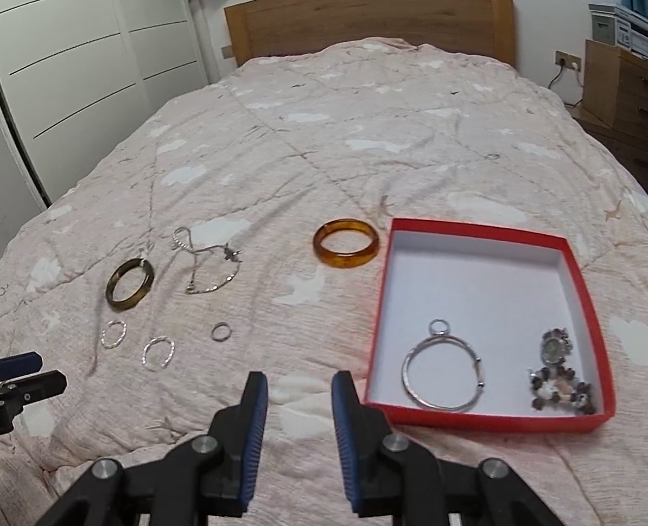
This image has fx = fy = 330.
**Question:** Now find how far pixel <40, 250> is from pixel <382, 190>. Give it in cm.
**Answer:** Roughly 63.9 cm.

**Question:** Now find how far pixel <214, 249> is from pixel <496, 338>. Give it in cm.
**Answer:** Roughly 33.0 cm.

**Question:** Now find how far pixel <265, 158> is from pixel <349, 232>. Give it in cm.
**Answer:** Roughly 29.2 cm.

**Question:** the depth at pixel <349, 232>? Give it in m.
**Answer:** Roughly 0.393 m.

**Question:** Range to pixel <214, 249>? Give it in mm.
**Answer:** Roughly 397 mm.

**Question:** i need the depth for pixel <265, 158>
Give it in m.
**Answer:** Roughly 0.595 m.

